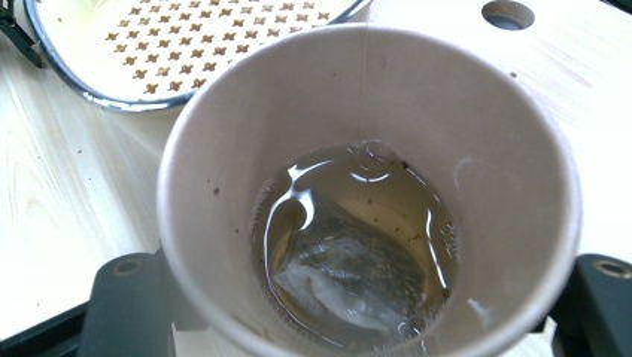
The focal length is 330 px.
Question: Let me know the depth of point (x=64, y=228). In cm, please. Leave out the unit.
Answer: 23.0

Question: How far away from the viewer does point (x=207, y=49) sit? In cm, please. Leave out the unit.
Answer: 15.9

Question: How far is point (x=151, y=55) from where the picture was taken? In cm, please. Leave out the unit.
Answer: 16.1

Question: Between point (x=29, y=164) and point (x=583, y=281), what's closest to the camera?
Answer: point (x=583, y=281)

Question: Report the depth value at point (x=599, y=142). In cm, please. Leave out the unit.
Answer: 24.2

